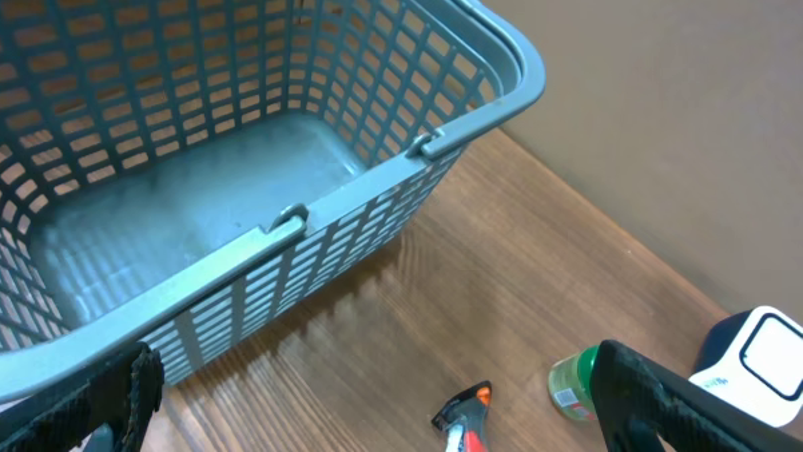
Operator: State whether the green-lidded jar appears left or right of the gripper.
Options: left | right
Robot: right
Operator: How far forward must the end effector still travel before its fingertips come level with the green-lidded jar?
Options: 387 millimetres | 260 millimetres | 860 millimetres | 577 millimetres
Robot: 260 millimetres
